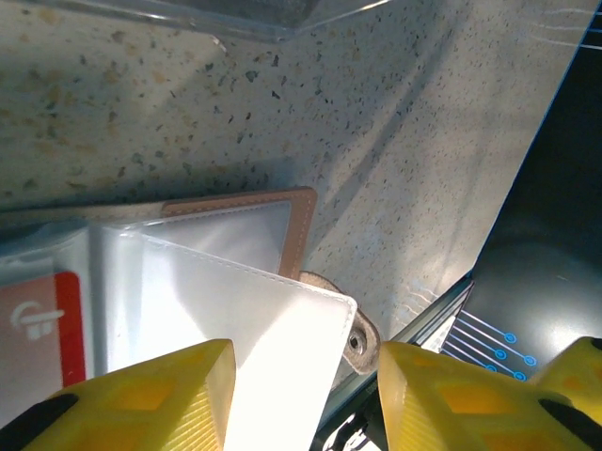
0.11 m — is point (395,88) closer than that to the camera? (Y/N)
N
From the camera's point of view, which is nearer: point (279,17) or point (1,328)?
point (1,328)
Work out how far point (367,433) is from the camera's viewpoint. (Unit: metres) A rough figure will do.
0.38
